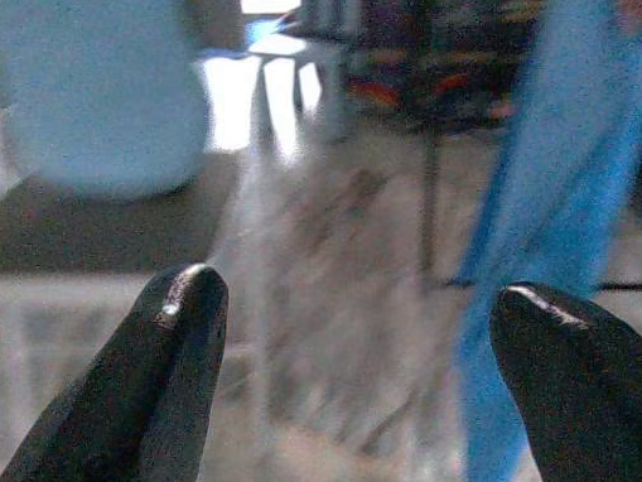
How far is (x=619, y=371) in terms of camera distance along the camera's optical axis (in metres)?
0.068

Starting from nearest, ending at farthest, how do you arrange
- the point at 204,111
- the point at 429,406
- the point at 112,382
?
the point at 112,382
the point at 204,111
the point at 429,406

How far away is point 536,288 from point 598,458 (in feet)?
0.109

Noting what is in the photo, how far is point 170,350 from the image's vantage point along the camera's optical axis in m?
0.071

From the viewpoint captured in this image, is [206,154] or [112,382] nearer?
[112,382]

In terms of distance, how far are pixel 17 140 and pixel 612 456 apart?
84.3 cm

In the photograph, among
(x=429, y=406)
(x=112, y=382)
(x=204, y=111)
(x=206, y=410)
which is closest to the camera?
(x=112, y=382)

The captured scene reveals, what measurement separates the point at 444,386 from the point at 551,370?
0.941 metres

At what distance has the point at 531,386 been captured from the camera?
0.283 ft

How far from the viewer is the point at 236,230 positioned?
2.413ft

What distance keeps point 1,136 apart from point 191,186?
30.2 cm

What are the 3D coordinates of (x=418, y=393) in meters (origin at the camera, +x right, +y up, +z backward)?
(0.183, -0.285, -0.954)

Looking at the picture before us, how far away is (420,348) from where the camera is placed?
103.5 cm

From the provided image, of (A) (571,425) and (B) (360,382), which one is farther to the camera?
(B) (360,382)

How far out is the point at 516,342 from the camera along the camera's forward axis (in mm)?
93

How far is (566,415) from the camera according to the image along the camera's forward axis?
75 mm

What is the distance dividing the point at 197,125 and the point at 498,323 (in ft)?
2.251

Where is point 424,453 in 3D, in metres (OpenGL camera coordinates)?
(0.177, -0.362, -0.860)

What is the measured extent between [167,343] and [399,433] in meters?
0.895

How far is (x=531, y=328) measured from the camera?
8.7cm

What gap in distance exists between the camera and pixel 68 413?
0.061 meters

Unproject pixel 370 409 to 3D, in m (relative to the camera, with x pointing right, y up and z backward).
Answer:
(0.090, -0.308, -0.929)

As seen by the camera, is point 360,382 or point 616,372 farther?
point 360,382
